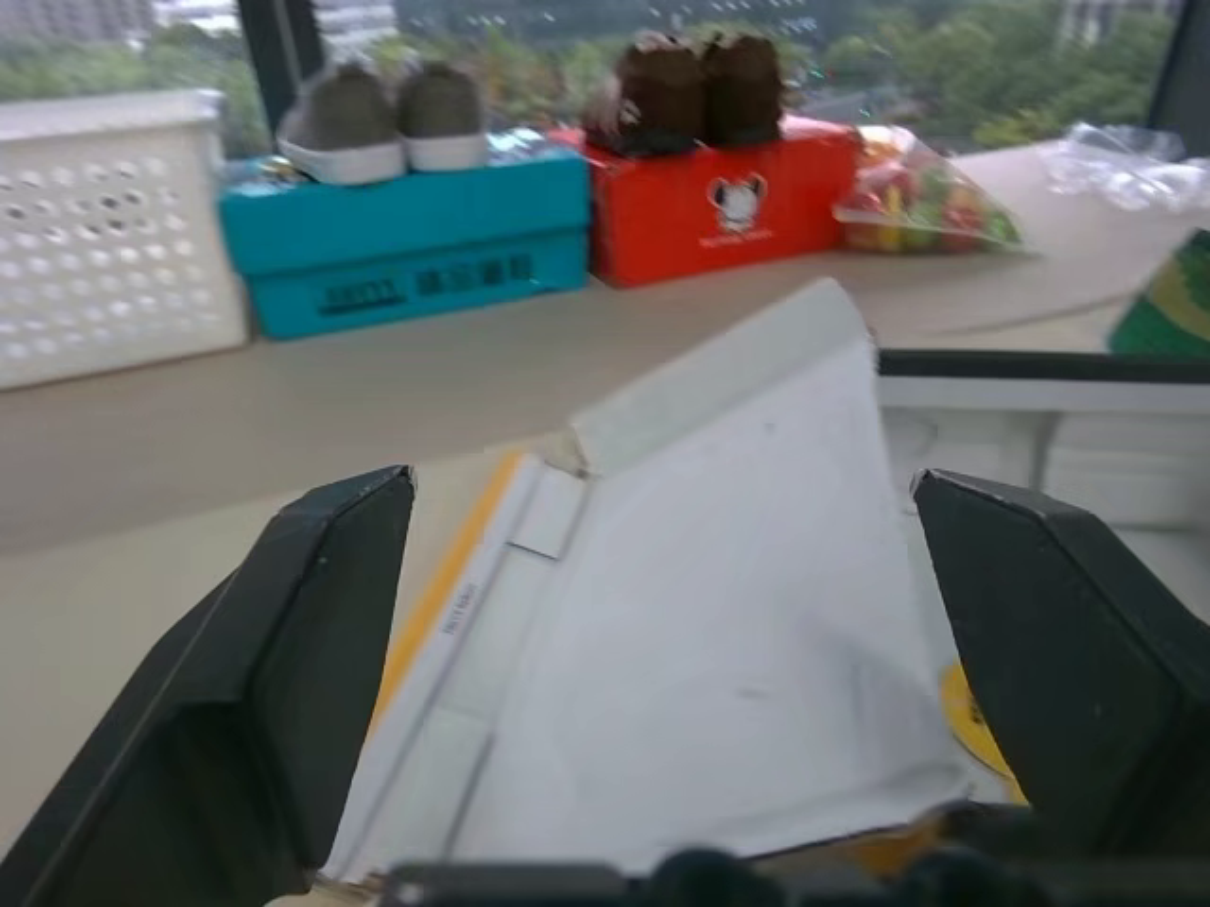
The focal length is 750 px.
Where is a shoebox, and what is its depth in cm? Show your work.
Location: (418, 244)
Edges: (234, 264), (589, 208)
Span in pixels = √((589 - 234)² + (264 - 208)²) = 359 px
True span ≈ 20.1 cm
Depth = focal length × true span / span in pixels = 750 × 20.1 / 359 = 42.0 cm
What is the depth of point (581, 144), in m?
0.489
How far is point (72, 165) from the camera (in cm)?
34.2
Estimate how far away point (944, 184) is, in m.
0.499
